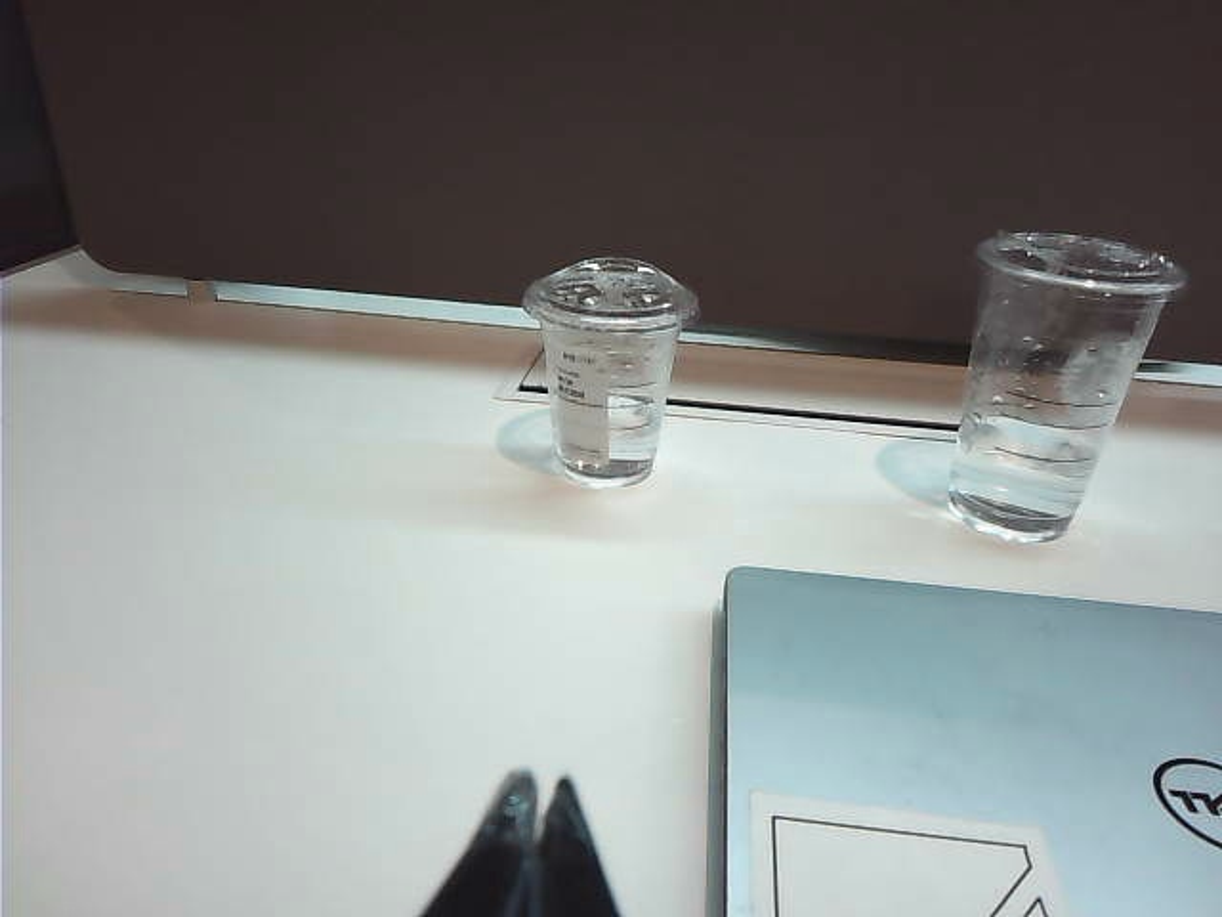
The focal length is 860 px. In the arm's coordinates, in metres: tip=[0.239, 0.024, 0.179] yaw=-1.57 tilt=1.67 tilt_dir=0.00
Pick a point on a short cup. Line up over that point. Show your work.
Short cup: pixel (608, 373)
Spot straight below the gripper: below the image
Error right in the image ~ -0.001 m
Error up in the image ~ 0.370 m
Image right, in the arm's axes = (cos(yaw), sin(yaw)) = (cos(-1.57), sin(-1.57)) = (0.001, -1.000)
Image up, in the arm's axes = (-sin(yaw), cos(yaw)) = (1.000, 0.001)
Move = error right * image right + error up * image up = -0.001 * (0.001, -1.000) + 0.370 * (1.000, 0.001) = (0.370, 0.001) m
Goal = tip + move = (0.239, 0.024) + (0.370, 0.001) = (0.609, 0.025) m
Distance to move = sqrt(0.370**2 + 0.001**2) = 0.370 m
Lined up to begin with (within 0.02 m)? 0.370 >= 0.02, so no
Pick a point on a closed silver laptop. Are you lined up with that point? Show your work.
Closed silver laptop: pixel (972, 744)
Spot straight below the gripper: below the image
Error right in the image ~ 0.134 m
Error up in the image ~ 0.170 m
Image right, in the arm's axes = (cos(yaw), sin(yaw)) = (cos(-1.57), sin(-1.57)) = (0.001, -1.000)
Image up, in the arm's axes = (-sin(yaw), cos(yaw)) = (1.000, 0.001)
Move = error right * image right + error up * image up = 0.134 * (0.001, -1.000) + 0.170 * (1.000, 0.001) = (0.170, -0.134) m
Goal = tip + move = (0.239, 0.024) + (0.170, -0.134) = (0.409, -0.110) m
Distance to move = sqrt(0.170**2 + (-0.134)**2) = 0.216 m
Lined up (within 0.02 m)? 0.216 >= 0.02, so no
